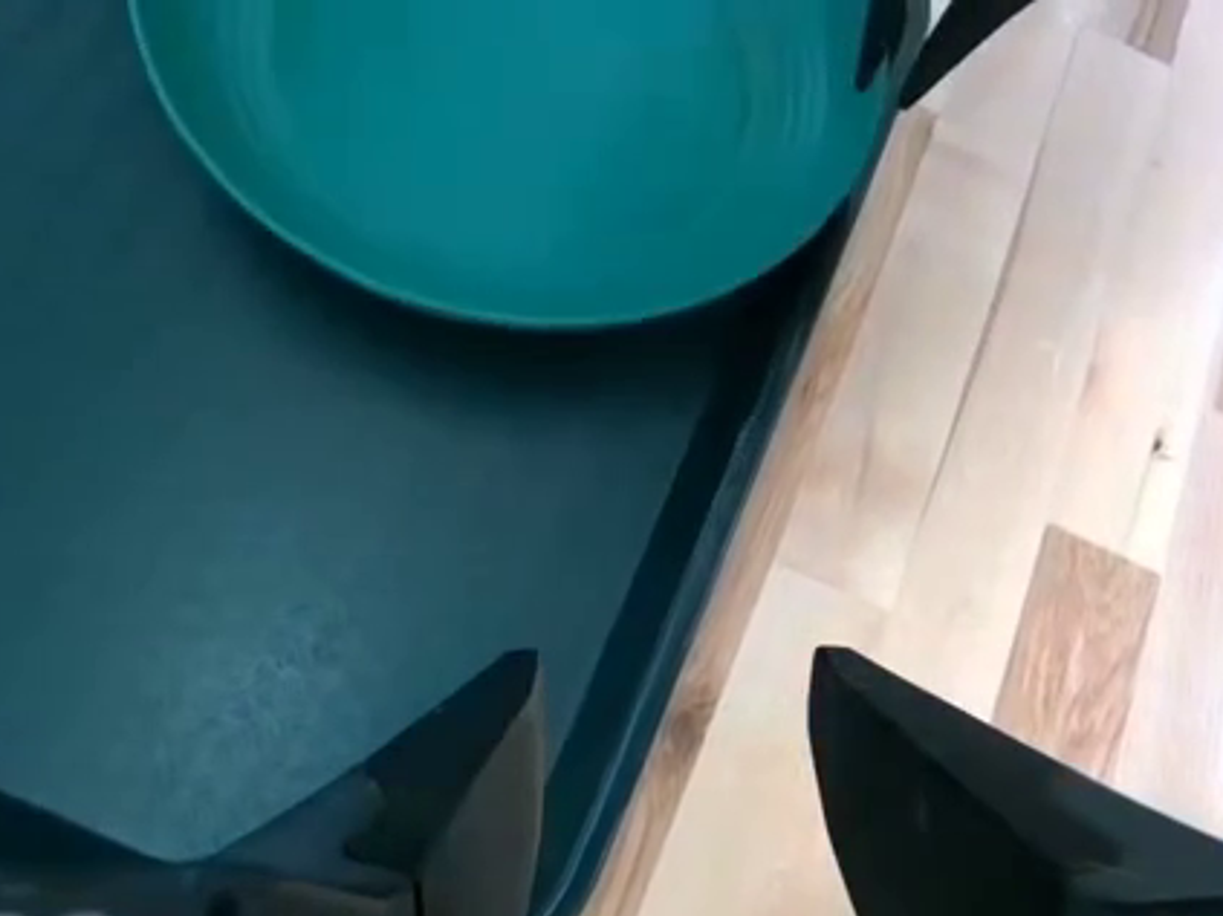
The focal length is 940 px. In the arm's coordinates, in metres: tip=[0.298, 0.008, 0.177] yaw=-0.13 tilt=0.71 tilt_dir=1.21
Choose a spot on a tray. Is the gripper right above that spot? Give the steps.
Tray: at (128, 504)
Going straight down, the gripper lands at: (525, 793)
Offset right in the picture ≈ -0.123 m
Offset up in the picture ≈ 0.084 m
Picture right, in the arm's axes = (cos(yaw), sin(yaw)) = (cos(-0.13), sin(-0.13)) = (0.992, -0.130)
Picture up, in the arm's axes = (-sin(yaw), cos(yaw)) = (0.130, 0.992)
Move = offset right × picture right + offset up × picture up = -0.123 × (0.992, -0.130) + 0.084 × (0.130, 0.992) = (-0.111, 0.099) m
New position = tip + move = (0.298, 0.008) + (-0.111, 0.099) = (0.187, 0.107) m
Distance to move = √((-0.111)² + 0.099²) = 0.149 m
Lined up (within 0.02 m)? 0.149 ≥ 0.02, so no
